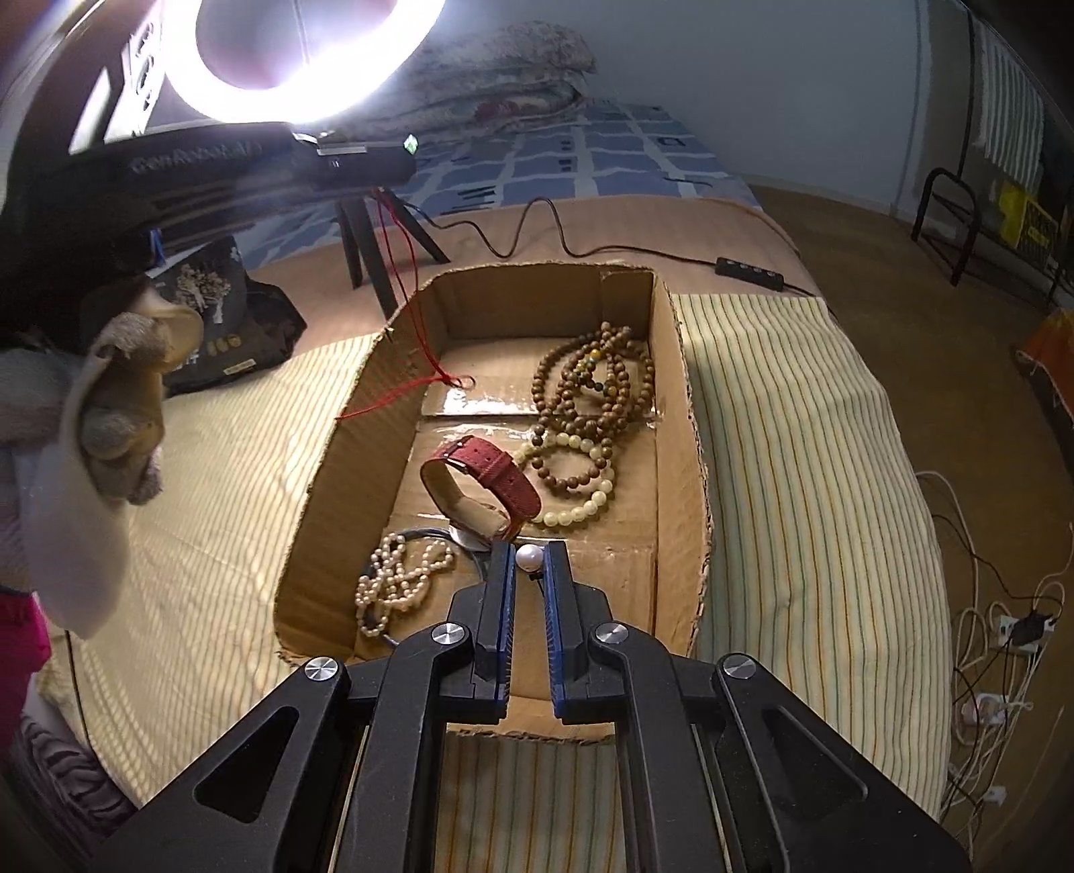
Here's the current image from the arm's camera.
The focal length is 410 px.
Prompt: Of the two sideways gaps around the dark bag seen at x=252, y=322, is the gap to the left border the smaller one?
Response: yes

Prompt: Poking the striped cloth seen at x=825, y=583 so it moves away from the image's vertical centre line: right or left side?
Response: left

